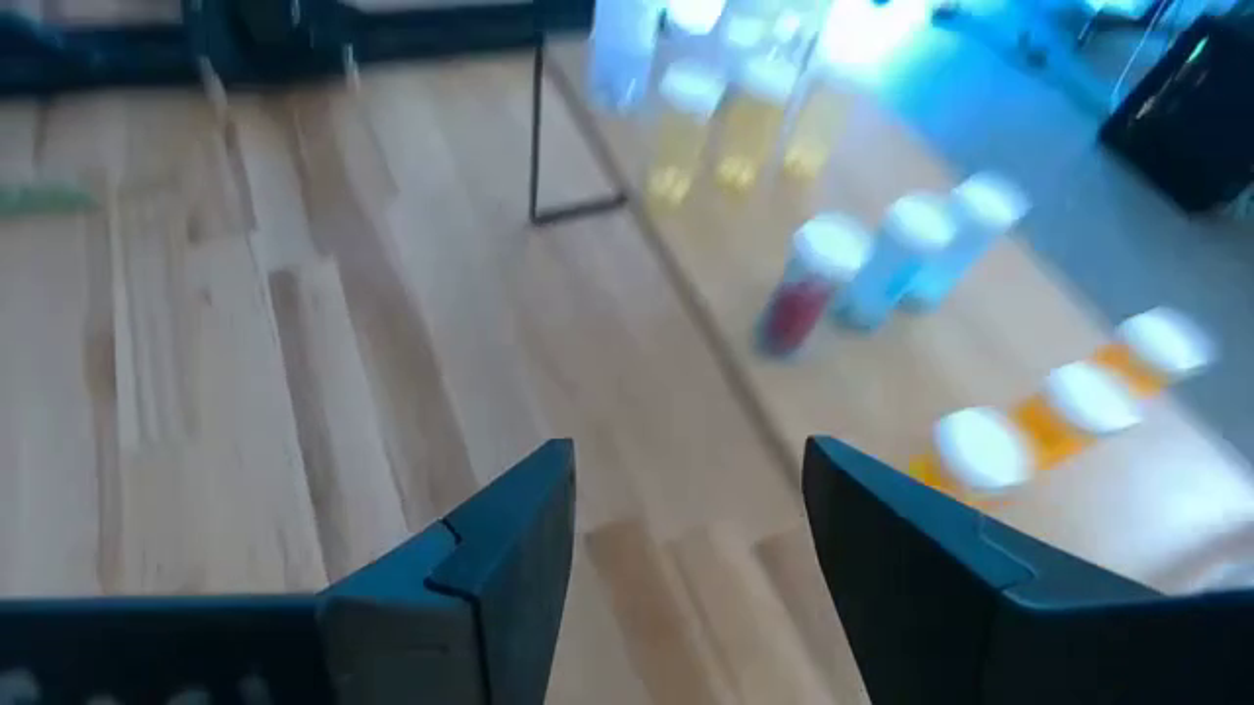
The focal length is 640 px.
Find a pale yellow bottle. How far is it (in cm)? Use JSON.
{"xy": [694, 87], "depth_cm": 27.5}
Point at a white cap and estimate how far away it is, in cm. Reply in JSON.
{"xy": [1090, 398], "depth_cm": 20.7}
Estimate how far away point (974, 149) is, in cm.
223.7
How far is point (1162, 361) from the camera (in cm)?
22.4
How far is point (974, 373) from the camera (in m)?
0.29
